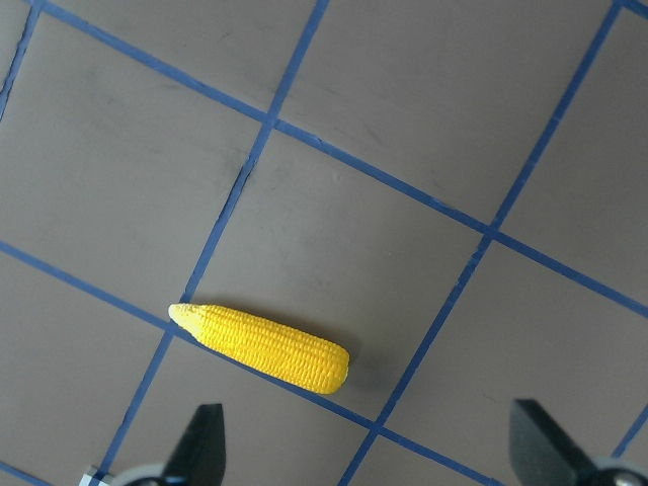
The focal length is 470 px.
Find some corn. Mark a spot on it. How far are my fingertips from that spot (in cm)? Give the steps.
Where the fingertips would meet: pixel (362, 412), depth: about 16.0 cm
Corn: pixel (305, 359), depth: about 44.2 cm
Forward = object depth - fingertip depth = 44.2 - 16.0 = 28.2 cm
Right of the fingertips: about -3.4 cm
Down from the fingertips: about 5.3 cm
Distance = sqrt(forward^2 + right^2 + down^2) = sqrt(28.2^2 + (-3.4)^2 + 5.3^2) = 28.9 cm
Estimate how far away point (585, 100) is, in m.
0.435
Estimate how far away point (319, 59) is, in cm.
43.7
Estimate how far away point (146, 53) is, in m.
0.441
